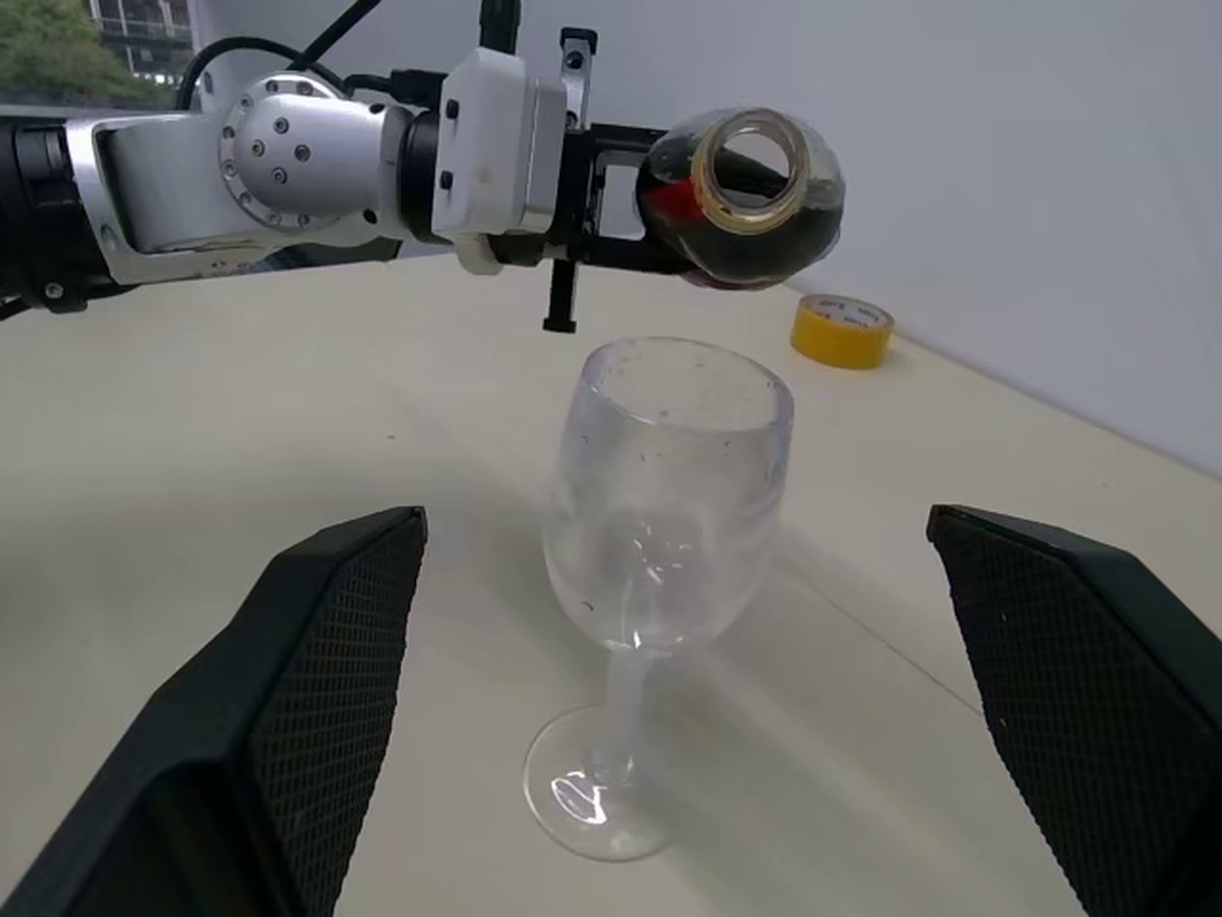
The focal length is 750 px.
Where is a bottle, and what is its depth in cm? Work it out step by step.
Location: (753, 218)
Edges: (636, 198), (842, 198)
Size in pixels = 842 - 636 = 206 px
Real size ≈ 6.5 cm
Depth = focal length × real size / size in pixels = 750 × 6.5 / 206 = 23.7 cm
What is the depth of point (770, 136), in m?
0.222
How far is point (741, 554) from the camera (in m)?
0.210
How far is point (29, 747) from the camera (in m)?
0.276
